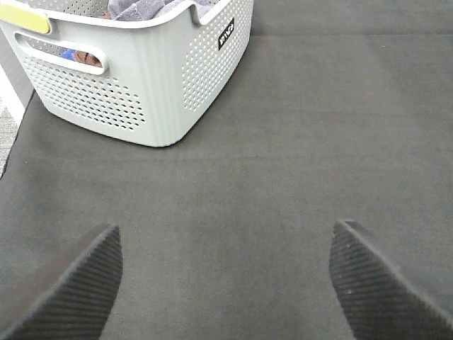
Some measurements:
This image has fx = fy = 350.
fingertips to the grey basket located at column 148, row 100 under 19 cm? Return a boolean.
False

